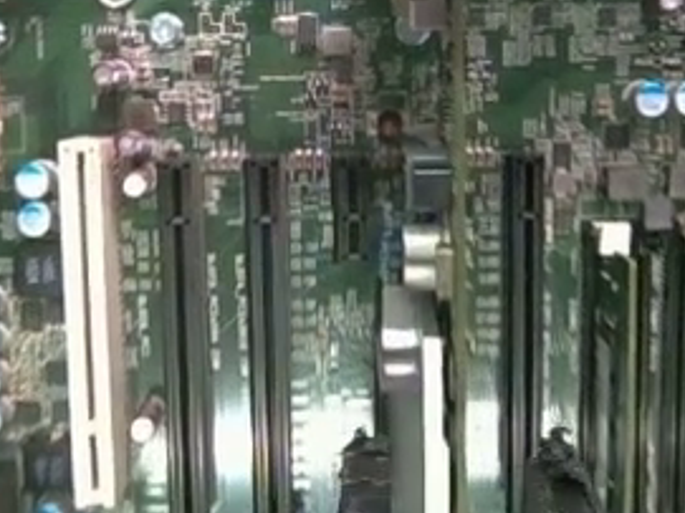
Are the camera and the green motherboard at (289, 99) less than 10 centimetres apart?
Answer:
No.
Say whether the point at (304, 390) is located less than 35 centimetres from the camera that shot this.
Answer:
Yes.
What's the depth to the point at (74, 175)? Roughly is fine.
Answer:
23 centimetres.
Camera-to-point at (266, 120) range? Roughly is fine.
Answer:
24 centimetres.
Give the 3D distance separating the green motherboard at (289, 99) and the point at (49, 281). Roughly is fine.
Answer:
7 centimetres.
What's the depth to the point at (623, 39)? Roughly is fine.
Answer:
23 centimetres.
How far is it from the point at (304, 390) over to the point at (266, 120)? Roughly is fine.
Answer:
7 centimetres.
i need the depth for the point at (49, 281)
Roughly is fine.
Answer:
24 centimetres.
